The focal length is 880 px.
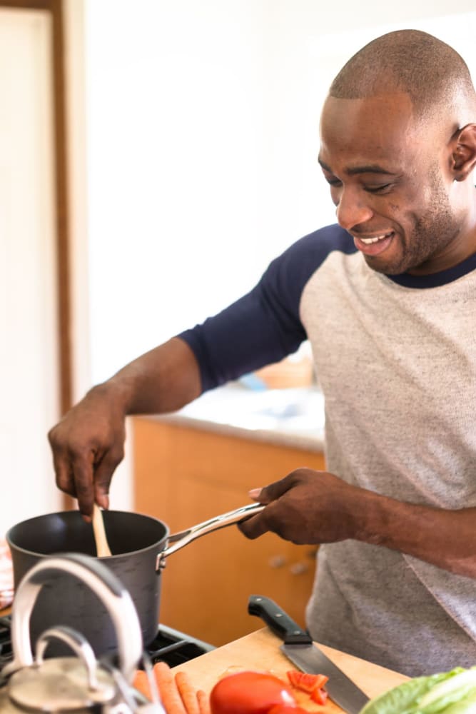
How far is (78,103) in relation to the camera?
2.63 meters

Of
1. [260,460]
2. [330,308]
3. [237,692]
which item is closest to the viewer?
[237,692]

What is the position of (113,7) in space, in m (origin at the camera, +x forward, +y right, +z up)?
(2.57, -0.36, 1.02)

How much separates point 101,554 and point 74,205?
186 cm

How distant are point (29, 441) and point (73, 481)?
1740mm

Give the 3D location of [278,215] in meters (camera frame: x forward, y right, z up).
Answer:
(3.01, 0.14, 0.48)

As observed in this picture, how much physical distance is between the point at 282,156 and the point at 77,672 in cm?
256

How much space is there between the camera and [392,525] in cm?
104

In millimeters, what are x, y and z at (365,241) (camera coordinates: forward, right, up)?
(1111, 161, 145)

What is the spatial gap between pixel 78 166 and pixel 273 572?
4.36 ft

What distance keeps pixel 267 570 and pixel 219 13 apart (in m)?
1.72

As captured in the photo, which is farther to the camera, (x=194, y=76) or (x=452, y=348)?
(x=194, y=76)

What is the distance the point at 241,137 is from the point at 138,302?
662 millimetres

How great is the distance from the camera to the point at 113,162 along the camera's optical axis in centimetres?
265

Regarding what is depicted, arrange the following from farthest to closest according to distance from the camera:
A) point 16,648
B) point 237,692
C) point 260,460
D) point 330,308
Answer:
point 260,460 → point 330,308 → point 237,692 → point 16,648

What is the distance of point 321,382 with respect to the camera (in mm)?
1328

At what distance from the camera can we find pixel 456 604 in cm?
117

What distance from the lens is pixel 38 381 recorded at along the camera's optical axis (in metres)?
2.82

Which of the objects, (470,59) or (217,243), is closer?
(470,59)

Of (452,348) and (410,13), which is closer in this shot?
(452,348)

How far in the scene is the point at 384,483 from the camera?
4.03ft

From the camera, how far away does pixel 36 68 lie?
270 centimetres

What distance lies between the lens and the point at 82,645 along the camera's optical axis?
552mm
